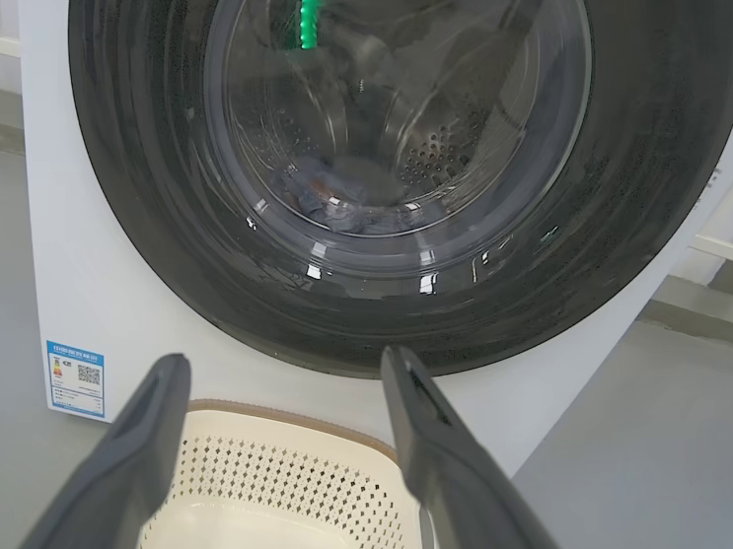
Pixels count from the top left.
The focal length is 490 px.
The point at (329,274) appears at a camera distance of 43.5 cm.
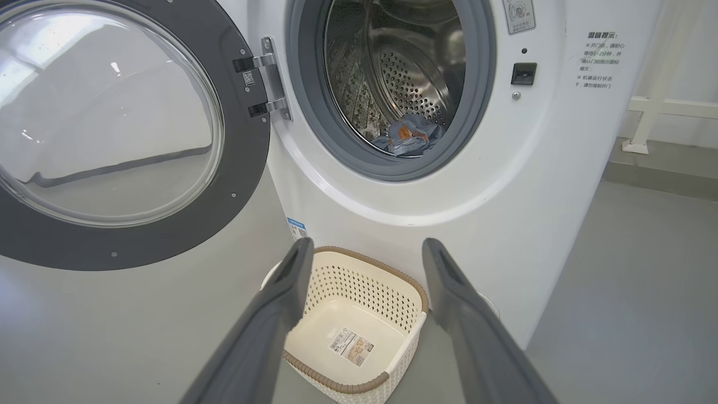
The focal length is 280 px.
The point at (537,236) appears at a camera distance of 33.4 cm.
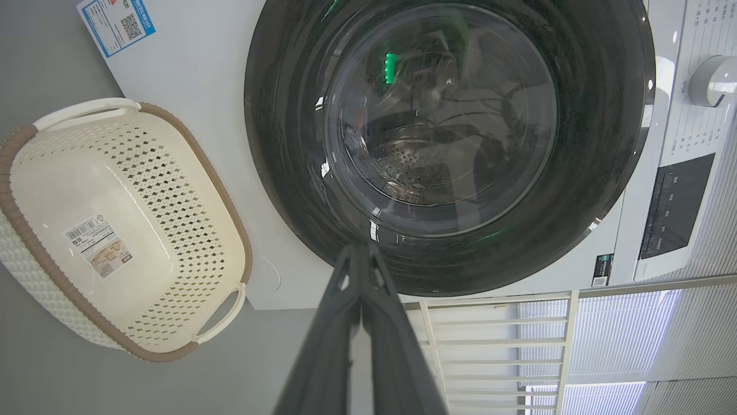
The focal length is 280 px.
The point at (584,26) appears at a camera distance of 25.6 cm.
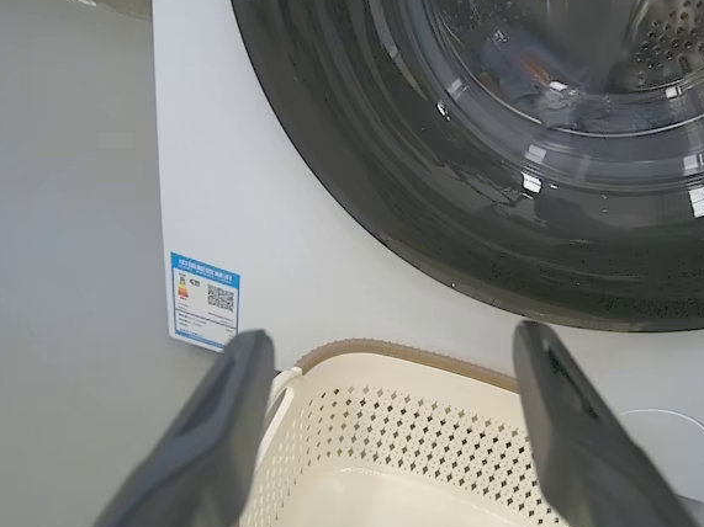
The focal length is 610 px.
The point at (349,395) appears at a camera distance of 51.5 cm.
